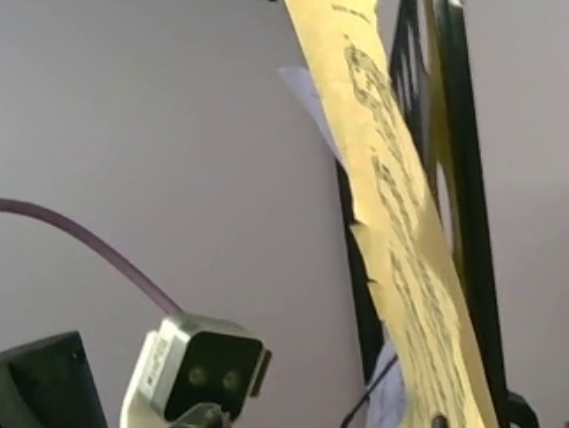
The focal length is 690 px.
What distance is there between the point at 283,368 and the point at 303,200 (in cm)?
24.3

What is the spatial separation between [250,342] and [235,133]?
0.698 m

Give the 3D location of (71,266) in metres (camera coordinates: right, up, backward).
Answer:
(-0.246, -0.061, -0.859)

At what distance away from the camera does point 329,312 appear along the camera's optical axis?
1.045 m

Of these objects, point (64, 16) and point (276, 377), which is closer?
point (64, 16)

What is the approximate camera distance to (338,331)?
105.1 cm

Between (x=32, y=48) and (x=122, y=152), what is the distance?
15.7 centimetres

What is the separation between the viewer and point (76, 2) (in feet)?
2.933

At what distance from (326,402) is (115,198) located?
0.425m

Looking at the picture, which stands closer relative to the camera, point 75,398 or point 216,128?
point 75,398

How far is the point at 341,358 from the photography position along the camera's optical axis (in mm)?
1053

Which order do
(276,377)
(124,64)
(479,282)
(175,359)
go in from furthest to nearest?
1. (276,377)
2. (124,64)
3. (175,359)
4. (479,282)

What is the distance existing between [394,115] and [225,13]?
0.841m

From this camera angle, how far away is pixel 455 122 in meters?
0.128

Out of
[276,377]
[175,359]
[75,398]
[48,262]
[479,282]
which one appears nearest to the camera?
[479,282]

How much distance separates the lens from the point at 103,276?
877mm

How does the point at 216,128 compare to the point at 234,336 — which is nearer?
the point at 234,336

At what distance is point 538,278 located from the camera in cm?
82.0

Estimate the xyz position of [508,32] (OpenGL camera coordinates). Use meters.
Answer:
(0.283, 0.230, -0.843)

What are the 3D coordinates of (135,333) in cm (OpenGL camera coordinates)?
(-18.0, -14.7, -89.2)

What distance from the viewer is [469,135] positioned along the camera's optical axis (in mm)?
127

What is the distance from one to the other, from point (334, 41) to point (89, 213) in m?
0.702

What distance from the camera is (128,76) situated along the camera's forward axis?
36.04 inches
